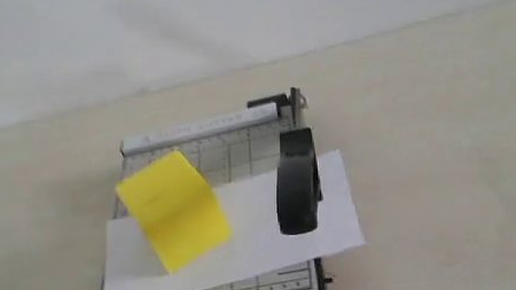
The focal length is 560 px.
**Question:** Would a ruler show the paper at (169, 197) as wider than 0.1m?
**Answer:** no

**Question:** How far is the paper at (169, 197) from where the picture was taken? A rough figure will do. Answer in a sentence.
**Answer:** It's 0.42m away.

